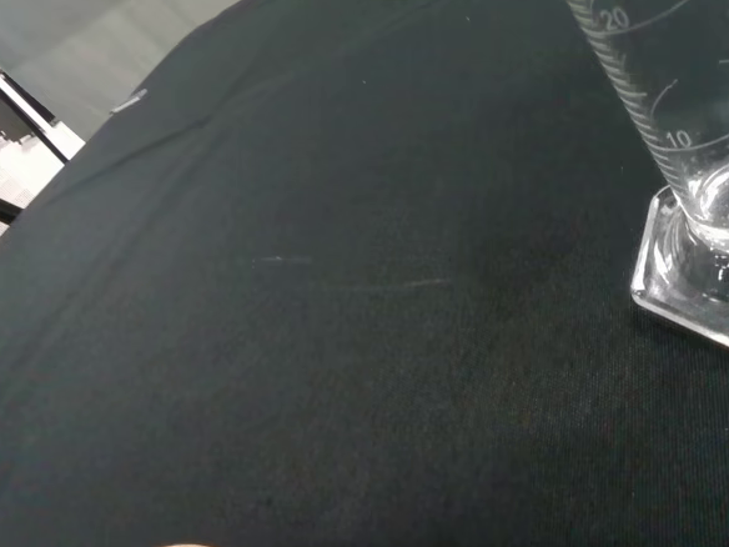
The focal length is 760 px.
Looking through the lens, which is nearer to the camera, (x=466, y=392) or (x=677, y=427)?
(x=677, y=427)

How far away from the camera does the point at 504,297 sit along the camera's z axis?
8.54 inches

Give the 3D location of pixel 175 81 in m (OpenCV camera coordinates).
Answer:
(-0.179, -0.182, 0.729)

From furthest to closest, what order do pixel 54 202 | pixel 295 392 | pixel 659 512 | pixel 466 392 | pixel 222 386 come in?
pixel 54 202 → pixel 222 386 → pixel 295 392 → pixel 466 392 → pixel 659 512

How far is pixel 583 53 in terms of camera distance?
0.298 meters

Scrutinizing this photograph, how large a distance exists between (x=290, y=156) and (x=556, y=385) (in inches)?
9.92

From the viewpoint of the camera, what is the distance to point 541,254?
8.72 inches

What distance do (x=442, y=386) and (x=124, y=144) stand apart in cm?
52.0

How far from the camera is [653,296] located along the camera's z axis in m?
0.182

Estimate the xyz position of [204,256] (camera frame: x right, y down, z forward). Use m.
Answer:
(-0.077, -0.008, 0.368)

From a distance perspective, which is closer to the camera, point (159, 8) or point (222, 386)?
point (222, 386)

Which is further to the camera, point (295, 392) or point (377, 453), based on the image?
point (295, 392)

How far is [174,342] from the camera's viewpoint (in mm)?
317

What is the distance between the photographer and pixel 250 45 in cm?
66.1

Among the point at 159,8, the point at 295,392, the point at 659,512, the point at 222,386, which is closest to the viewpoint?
the point at 659,512

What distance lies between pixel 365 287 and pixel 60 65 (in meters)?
2.275

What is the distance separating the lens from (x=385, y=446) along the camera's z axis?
200 millimetres

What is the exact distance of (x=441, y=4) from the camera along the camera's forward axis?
1.457 ft

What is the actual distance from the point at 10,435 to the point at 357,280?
0.603 ft

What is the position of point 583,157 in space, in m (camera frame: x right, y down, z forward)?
(0.071, -0.037, 0.245)

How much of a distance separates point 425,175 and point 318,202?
2.32 inches

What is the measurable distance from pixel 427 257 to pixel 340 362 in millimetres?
47

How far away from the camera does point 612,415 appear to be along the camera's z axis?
167 mm
